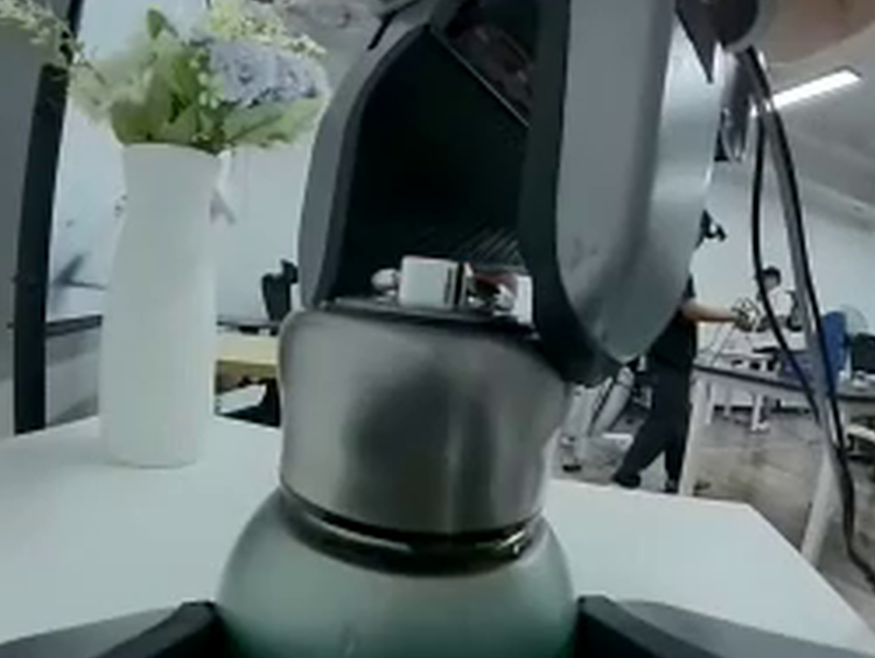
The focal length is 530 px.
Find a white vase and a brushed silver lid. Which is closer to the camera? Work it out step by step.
White vase: pixel (155, 386), depth: about 36.9 cm
Brushed silver lid: pixel (418, 418), depth: about 8.9 cm
Compare the depths: 8.9 < 36.9
Closer to the camera: brushed silver lid
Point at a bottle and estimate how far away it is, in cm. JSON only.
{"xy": [397, 596], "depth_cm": 8.6}
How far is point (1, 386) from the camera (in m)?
0.963
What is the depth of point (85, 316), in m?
0.686
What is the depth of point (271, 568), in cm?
9.4
